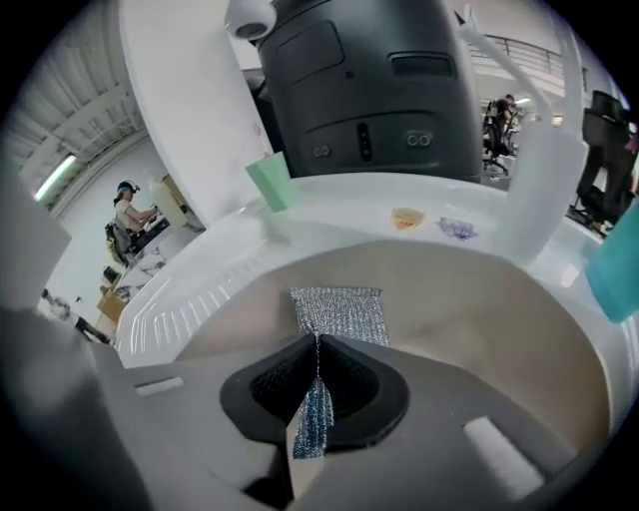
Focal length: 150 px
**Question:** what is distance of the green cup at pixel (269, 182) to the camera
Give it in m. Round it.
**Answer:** around 0.23 m

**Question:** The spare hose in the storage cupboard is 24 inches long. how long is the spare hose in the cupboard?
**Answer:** The spare hose is 24 inches long.

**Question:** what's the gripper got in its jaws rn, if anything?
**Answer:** It's pinching a shiny, silvery-blue piece of material that looks like a scrubbing cloth.

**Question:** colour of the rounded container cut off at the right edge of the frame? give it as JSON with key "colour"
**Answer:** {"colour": "teal"}

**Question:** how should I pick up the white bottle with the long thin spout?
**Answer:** Grip it gently around the body rather than the thin spout, and keep it upright in case there's liquid inside.

